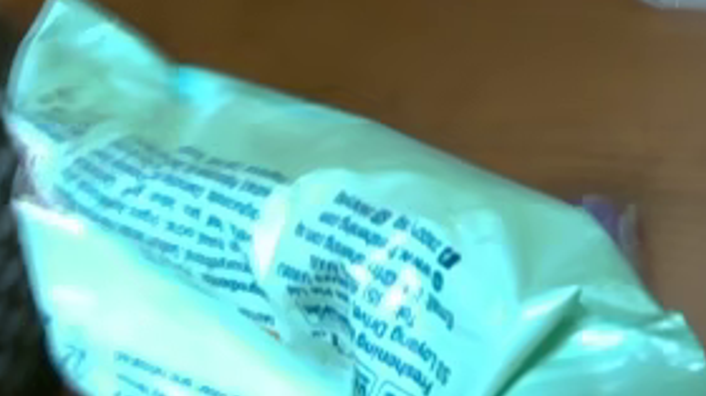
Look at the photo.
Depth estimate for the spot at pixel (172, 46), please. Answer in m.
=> Approximately 0.769 m.
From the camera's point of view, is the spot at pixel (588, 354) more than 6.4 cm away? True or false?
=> True
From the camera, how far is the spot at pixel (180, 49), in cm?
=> 76.1 cm, roughly.
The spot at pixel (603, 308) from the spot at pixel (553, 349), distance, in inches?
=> 0.3 in or so.
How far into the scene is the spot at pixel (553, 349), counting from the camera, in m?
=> The depth is 0.085 m.
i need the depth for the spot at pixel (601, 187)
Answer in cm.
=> It's 51.0 cm away.
